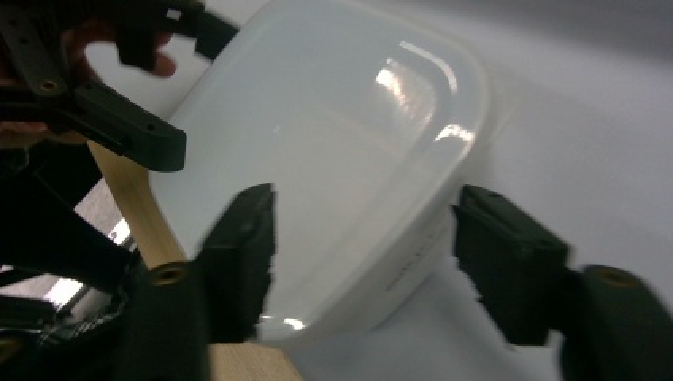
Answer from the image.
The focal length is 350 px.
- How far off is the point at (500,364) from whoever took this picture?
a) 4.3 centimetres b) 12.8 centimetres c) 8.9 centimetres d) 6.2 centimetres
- b
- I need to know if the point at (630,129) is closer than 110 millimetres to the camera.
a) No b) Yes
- a
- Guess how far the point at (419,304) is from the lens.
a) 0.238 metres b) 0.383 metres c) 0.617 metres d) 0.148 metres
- d
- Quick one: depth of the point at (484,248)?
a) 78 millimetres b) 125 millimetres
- a
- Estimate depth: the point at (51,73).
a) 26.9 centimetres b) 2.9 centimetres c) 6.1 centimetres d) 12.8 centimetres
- d
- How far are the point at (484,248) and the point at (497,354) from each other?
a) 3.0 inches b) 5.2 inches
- a
